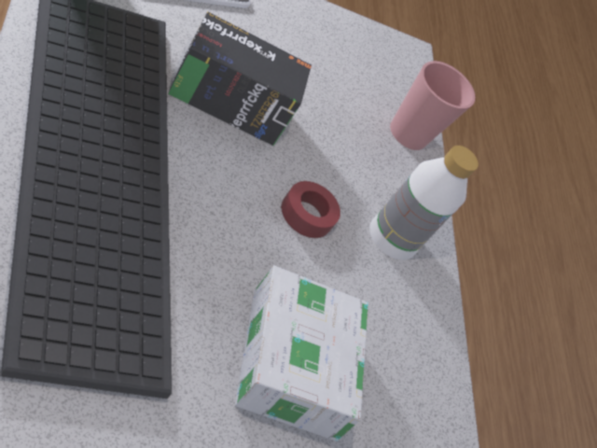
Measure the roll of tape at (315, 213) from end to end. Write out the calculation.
Real size ≈ 5.5 cm
Opposite edges: (287, 193), (333, 226)
Size in pixels = sqrt((333 - 287)^2 + (226 - 193)^2) = 57 px
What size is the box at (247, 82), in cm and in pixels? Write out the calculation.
Real size ≈ 12.0 cm
Opposite edges: (187, 52), (298, 107)
Size in pixels = sqrt((298 - 187)^2 + (107 - 52)^2) = 124 px
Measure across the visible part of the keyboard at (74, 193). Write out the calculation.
Real size ≈ 13.0 cm
Opposite edges: (20, 188), (167, 203)
Size in pixels = sqrt((167 - 20)^2 + (203 - 188)^2) = 148 px
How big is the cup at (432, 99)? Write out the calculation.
Real size ≈ 10.0 cm
Opposite edges: (395, 137), (459, 73)
Size in pixels = sqrt((459 - 395)^2 + (137 - 73)^2) = 91 px
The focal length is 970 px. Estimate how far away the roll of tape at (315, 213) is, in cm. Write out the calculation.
Distance = focal length * real size / size in pixels = 970 * 5.5 / 57 = 93.6 cm
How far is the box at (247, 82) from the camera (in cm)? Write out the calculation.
Distance = focal length * real size / size in pixels = 970 * 12.0 / 124 = 93.9 cm
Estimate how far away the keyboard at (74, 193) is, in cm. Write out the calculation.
Distance = focal length * real size / size in pixels = 970 * 13.0 / 148 = 85.2 cm
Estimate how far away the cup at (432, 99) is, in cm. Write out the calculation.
Distance = focal length * real size / size in pixels = 970 * 10.0 / 91 = 106.6 cm
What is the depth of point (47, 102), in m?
0.871
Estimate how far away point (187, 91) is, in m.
0.966
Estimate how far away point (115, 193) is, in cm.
84.4
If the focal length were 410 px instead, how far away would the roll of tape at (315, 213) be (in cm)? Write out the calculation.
Distance = focal length * real size / size in pixels = 410 * 5.5 / 57 = 39.6 cm
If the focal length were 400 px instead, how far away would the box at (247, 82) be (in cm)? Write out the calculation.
Distance = focal length * real size / size in pixels = 400 * 12.0 / 124 = 38.7 cm
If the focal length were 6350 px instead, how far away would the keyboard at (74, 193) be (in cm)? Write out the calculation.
Distance = focal length * real size / size in pixels = 6350 * 13.0 / 148 = 557.8 cm
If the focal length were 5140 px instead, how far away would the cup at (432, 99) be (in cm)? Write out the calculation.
Distance = focal length * real size / size in pixels = 5140 * 10.0 / 91 = 564.8 cm
